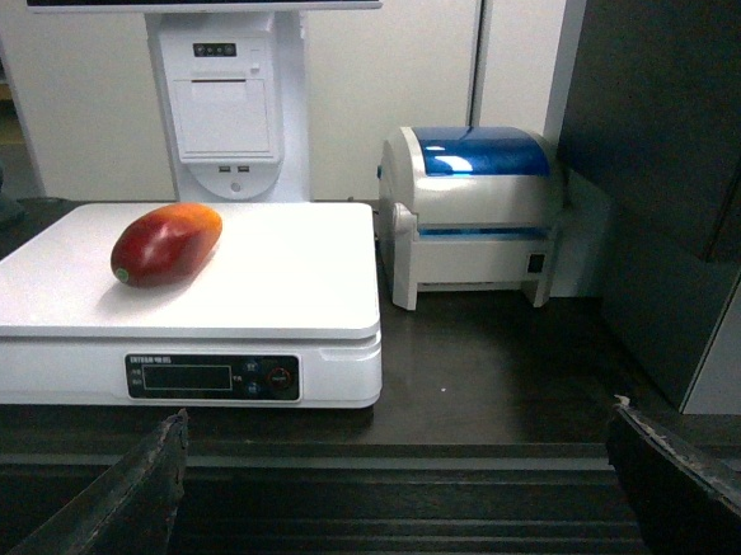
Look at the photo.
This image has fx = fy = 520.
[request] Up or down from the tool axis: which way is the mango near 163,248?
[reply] down
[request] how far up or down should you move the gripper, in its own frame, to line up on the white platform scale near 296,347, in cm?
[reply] 13.9 down
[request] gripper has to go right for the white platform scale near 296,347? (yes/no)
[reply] no
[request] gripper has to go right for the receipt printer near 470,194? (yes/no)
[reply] yes
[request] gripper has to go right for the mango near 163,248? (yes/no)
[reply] no
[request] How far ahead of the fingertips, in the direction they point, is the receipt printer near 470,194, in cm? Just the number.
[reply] 41.5
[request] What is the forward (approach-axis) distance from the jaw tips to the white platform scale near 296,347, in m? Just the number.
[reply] 0.236
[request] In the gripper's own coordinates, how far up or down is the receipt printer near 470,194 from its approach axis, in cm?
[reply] 7.9 down
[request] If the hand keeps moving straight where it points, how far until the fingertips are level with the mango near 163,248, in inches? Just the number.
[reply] 11.3
